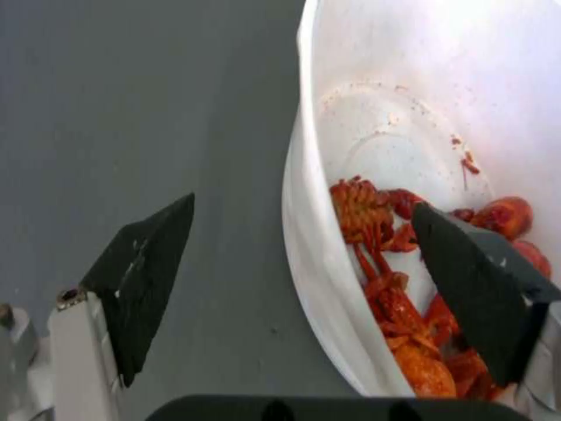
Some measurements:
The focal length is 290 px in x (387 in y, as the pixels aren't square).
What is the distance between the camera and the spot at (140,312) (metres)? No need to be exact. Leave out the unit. 0.09
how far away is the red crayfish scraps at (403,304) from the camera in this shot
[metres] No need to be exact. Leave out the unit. 0.17
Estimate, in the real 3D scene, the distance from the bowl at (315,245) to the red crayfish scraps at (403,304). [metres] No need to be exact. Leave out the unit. 0.10
